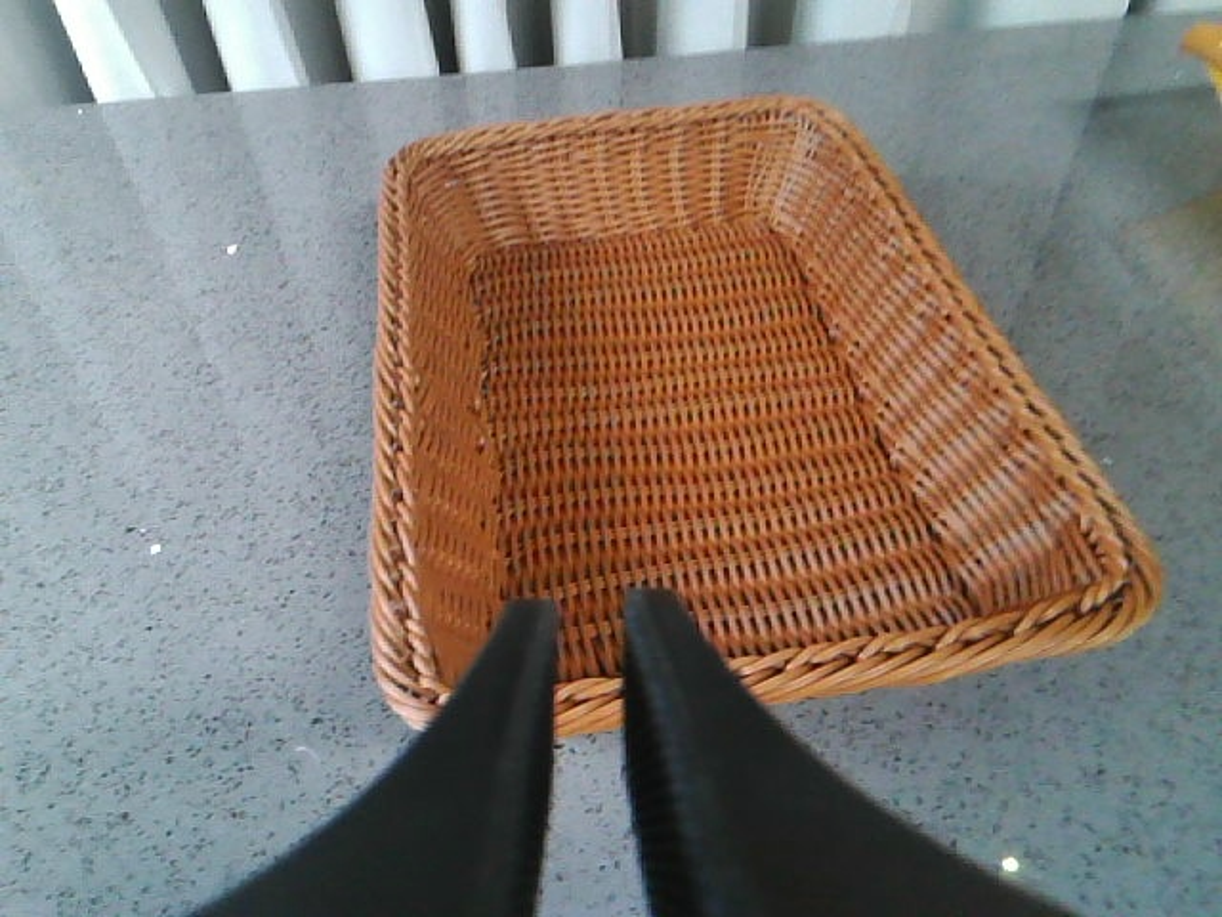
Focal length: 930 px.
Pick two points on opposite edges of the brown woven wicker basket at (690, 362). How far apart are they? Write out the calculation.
Physical size ≈ 24.0 cm
Edges: (375, 450), (1020, 364)
Size in pixels = sqrt((1020 - 375)^2 + (450 - 364)^2) = 651 px
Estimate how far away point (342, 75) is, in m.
0.677
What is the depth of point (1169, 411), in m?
0.425
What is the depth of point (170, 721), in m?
0.330
